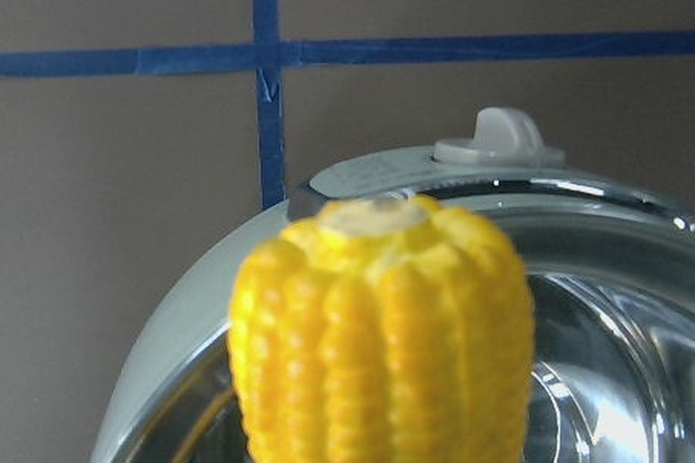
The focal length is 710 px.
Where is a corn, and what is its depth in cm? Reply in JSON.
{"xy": [379, 333], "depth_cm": 10.9}
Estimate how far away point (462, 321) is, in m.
0.111
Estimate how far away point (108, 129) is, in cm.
28.0
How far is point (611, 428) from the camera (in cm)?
27.8
